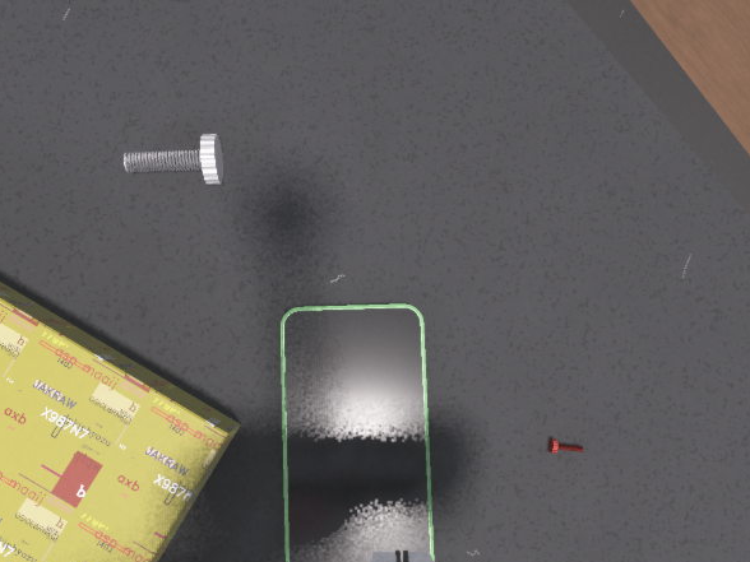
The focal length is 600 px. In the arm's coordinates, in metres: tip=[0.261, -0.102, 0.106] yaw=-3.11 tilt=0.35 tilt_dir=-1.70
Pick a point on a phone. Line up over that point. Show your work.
Phone: pixel (352, 447)
Spot straight below the gripper: (373, 478)
Gap right in the picture ≈ -0.011 m
Gap up in the picture ≈ 0.015 m
Picture right, in the arm's axes = (cos(yaw), sin(yaw)) = (cos(-3.11), sin(-3.11)) = (-1.000, -0.032)
Picture up, in the arm's axes = (-sin(yaw), cos(yaw)) = (0.032, -1.000)
Move = gap right × picture right + gap up × picture up = -0.011 × (-1.000, -0.032) + 0.015 × (0.032, -1.000) = (0.011, -0.015) m
Target = tip + move = (0.261, -0.102) + (0.011, -0.015) = (0.272, -0.117) m
Distance to move = √(0.011² + (-0.015)²) = 0.019 m
Already lined up (within 0.02 m)? 0.019 < 0.02, so yes
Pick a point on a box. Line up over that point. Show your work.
Box: pixel (64, 459)
Spot straight below the gripper: (373, 478)
Gap right in the picture ≈ -0.134 m
Gap up in the picture ≈ 0.014 m
Picture right, in the arm's axes = (cos(yaw), sin(yaw)) = (cos(-3.11), sin(-3.11)) = (-1.000, -0.032)
Picture up, in the arm's axes = (-sin(yaw), cos(yaw)) = (0.032, -1.000)
Move = gap right × picture right + gap up × picture up = -0.134 × (-1.000, -0.032) + 0.014 × (0.032, -1.000) = (0.134, -0.010) m
Target = tip + move = (0.261, -0.102) + (0.134, -0.010) = (0.395, -0.112) m
Distance to move = √(0.134² + (-0.010)²) = 0.134 m
Already lined up (within 0.02 m)? 0.134 ≥ 0.02, so no
